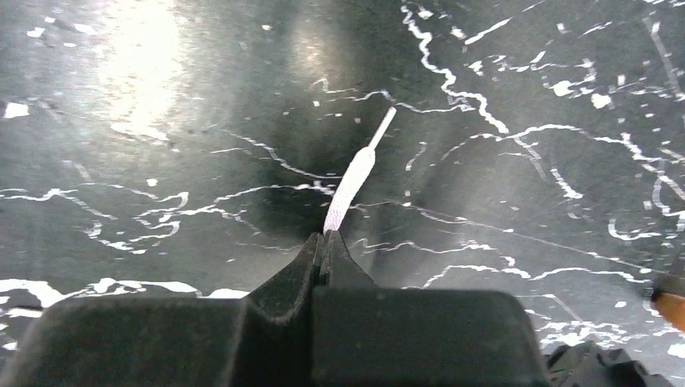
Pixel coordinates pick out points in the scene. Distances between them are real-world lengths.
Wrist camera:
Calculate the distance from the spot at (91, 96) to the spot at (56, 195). 39 mm
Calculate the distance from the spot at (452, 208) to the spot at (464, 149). 28 mm
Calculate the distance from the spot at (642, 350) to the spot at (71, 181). 359 mm
